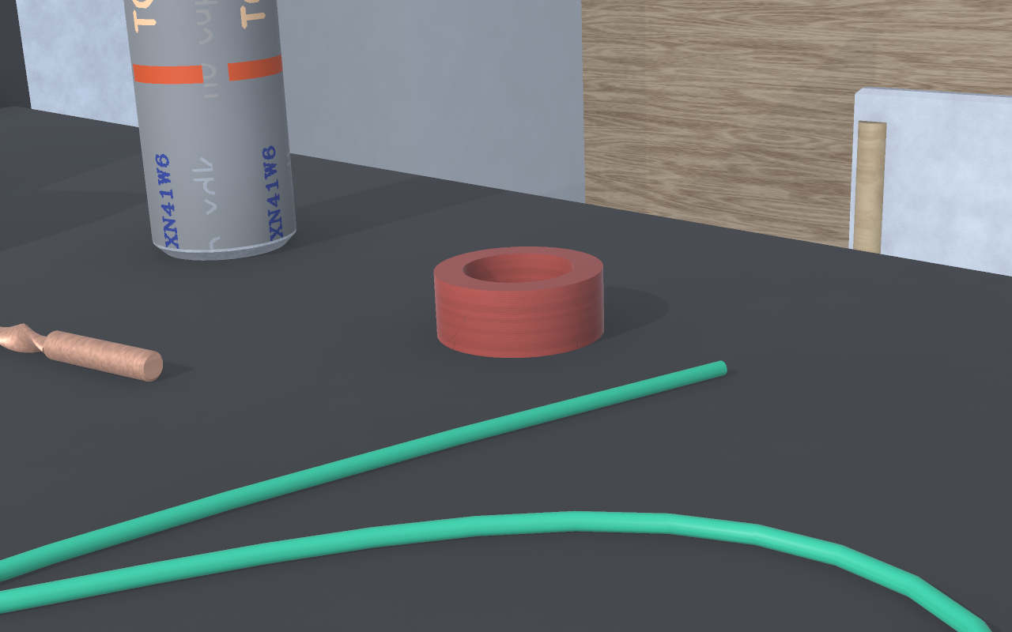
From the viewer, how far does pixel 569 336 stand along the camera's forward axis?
36.2cm

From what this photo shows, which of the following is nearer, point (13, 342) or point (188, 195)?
point (13, 342)

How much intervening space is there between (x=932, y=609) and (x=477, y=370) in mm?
156

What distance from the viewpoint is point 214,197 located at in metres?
0.46

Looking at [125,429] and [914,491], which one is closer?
[914,491]

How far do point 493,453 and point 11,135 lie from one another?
1.900 ft

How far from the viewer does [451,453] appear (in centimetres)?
29.8

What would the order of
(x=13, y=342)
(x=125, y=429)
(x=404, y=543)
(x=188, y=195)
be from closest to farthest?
(x=404, y=543) → (x=125, y=429) → (x=13, y=342) → (x=188, y=195)

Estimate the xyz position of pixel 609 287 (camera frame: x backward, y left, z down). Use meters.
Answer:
(-0.422, -0.033, -0.009)

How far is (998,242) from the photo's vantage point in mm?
1192

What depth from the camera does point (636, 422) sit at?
1.022ft

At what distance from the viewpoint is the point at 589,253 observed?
0.47 metres

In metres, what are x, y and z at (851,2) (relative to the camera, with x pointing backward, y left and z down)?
(-3.345, -0.877, -0.796)

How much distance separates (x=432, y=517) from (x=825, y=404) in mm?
107

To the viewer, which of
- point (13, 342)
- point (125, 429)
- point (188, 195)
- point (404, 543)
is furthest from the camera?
point (188, 195)

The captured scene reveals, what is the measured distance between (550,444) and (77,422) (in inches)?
4.67

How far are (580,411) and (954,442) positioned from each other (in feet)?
0.28

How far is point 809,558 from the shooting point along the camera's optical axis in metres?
0.24

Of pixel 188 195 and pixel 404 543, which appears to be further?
pixel 188 195

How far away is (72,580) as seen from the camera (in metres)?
0.24

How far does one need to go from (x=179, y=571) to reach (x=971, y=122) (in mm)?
1076

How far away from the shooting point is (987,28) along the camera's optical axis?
3128 millimetres

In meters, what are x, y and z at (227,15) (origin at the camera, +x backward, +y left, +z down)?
(-0.449, 0.095, -0.103)
